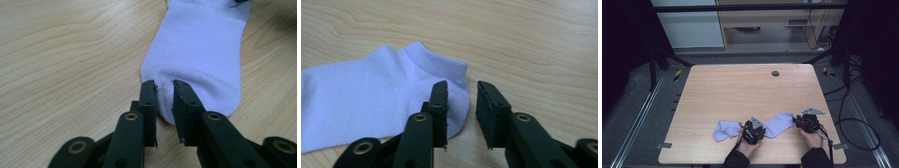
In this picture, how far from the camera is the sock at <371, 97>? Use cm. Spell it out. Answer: eleven centimetres
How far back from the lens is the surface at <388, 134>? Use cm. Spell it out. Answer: nine centimetres
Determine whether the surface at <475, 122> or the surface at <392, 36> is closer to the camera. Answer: the surface at <475, 122>
